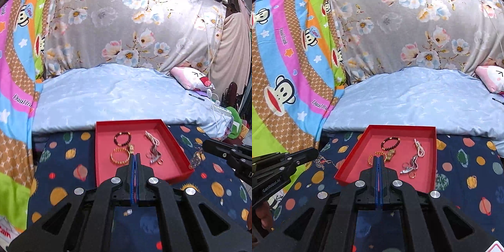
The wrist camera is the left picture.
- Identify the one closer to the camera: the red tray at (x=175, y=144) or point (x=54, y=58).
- The red tray at (x=175, y=144).
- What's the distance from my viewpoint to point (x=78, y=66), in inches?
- ~38.5 in.
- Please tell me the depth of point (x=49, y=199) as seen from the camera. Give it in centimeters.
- ~21.0 cm.
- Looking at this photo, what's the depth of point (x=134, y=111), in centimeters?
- ~50.5 cm.
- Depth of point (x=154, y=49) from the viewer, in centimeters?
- ~96.2 cm.
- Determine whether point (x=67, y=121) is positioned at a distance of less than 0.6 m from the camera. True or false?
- True.
